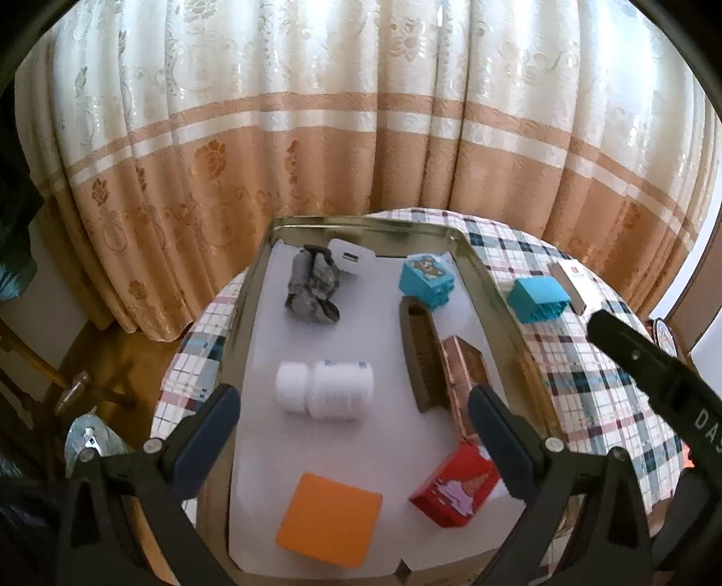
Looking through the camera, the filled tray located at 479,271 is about 23.5 cm away.
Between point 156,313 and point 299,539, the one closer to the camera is point 299,539.
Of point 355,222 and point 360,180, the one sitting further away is point 360,180.
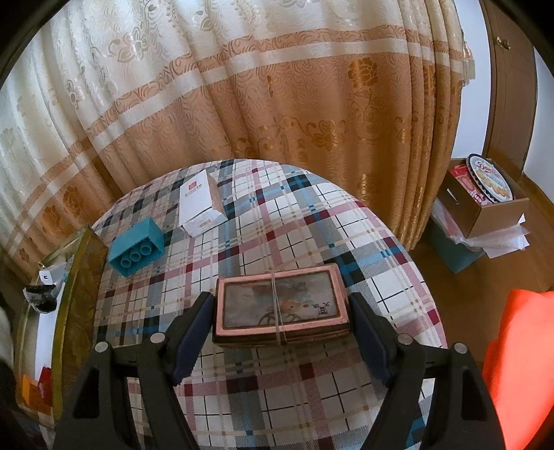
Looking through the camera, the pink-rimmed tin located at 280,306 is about 10.6 cm away.
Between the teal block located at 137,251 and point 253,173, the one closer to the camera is the teal block located at 137,251.
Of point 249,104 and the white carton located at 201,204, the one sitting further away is point 249,104.
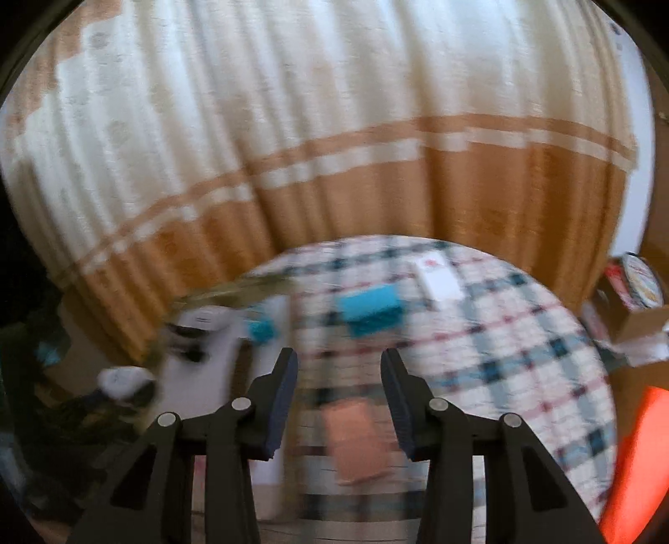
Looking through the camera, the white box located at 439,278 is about 28.3 cm away.
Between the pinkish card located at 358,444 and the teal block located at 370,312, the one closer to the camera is the pinkish card.
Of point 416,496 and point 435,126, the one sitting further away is point 435,126.
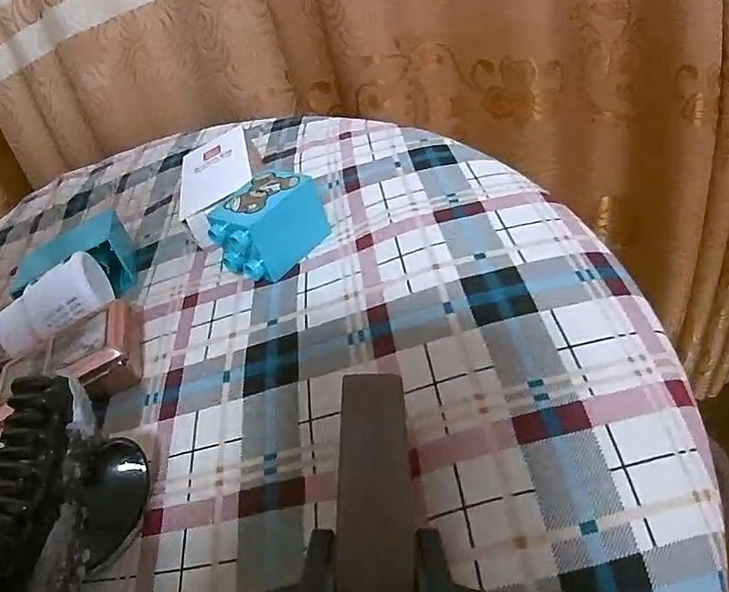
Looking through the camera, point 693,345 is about 64.3 cm away.
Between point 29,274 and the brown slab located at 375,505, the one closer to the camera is the brown slab located at 375,505.
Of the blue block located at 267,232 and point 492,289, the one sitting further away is the blue block located at 267,232.
